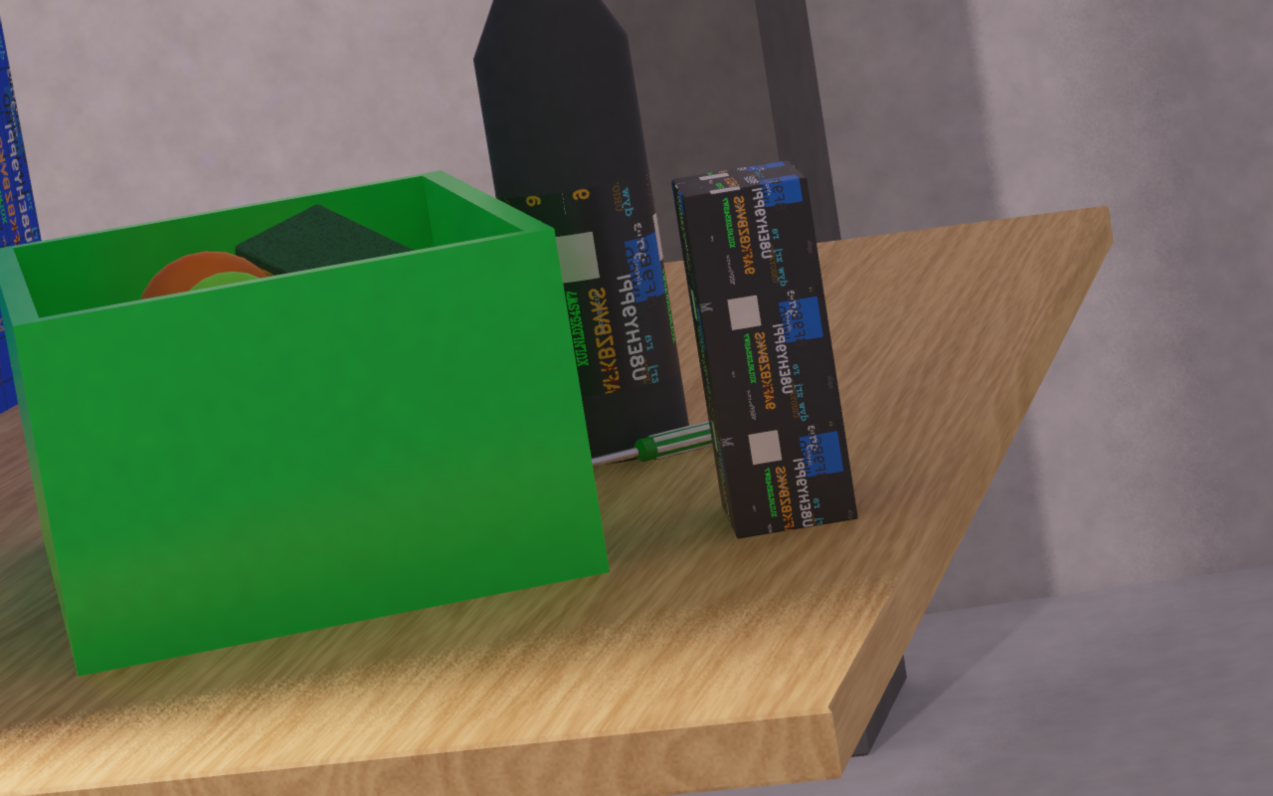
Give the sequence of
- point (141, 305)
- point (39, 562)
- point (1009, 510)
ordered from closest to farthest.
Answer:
point (141, 305) → point (39, 562) → point (1009, 510)

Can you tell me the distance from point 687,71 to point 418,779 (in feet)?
10.455

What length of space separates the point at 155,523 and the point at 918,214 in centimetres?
369.7

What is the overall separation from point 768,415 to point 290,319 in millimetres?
242

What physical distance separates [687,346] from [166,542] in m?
0.764

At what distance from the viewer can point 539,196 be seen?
2.144 meters

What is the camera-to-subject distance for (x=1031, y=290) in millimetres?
2553

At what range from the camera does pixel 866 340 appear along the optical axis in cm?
245.2

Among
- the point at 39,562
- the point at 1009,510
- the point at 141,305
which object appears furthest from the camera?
the point at 1009,510

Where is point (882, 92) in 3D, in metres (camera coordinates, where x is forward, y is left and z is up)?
(5.434, -0.346, 0.430)

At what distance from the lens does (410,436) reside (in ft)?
6.065

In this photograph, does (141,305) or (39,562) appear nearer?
(141,305)

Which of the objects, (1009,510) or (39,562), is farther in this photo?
(1009,510)

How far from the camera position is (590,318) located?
2.151 metres

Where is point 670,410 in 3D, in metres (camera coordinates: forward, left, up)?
(2.178, -0.019, -0.007)

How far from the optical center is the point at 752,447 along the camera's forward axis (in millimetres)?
1899

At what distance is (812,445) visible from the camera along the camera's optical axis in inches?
74.83

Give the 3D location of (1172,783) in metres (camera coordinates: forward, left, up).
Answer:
(4.516, -0.626, -0.450)

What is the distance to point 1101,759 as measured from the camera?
466.3 cm

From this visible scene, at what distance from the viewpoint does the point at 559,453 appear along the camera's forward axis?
1864 millimetres

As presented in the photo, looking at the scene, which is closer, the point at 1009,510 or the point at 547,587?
the point at 547,587

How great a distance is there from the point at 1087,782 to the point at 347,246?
264.6cm

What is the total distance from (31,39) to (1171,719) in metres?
1.905
